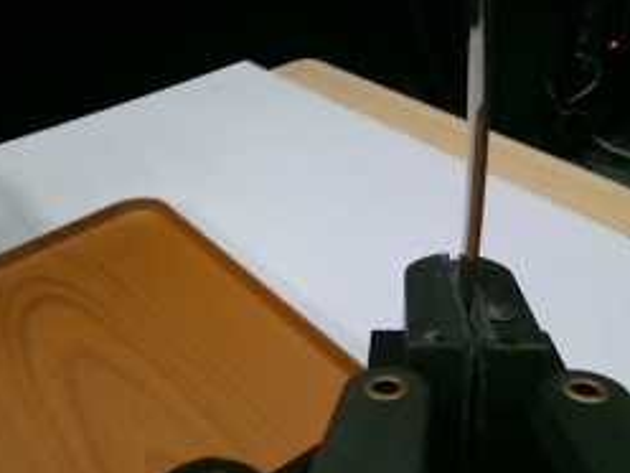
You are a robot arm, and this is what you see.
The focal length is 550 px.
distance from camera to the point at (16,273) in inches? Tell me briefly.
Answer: 18.0 inches or so.
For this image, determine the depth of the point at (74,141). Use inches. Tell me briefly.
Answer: 24.8 inches.
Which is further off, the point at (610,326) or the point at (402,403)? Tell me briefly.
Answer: The point at (610,326) is the more distant one.
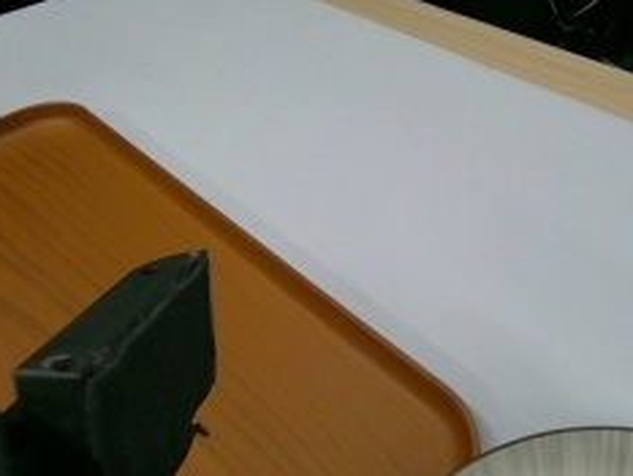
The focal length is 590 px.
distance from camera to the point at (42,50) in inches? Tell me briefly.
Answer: 20.7 inches or so.
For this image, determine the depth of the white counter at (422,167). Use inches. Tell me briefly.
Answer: 13.9 inches.
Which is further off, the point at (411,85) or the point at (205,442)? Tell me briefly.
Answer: The point at (411,85) is the more distant one.
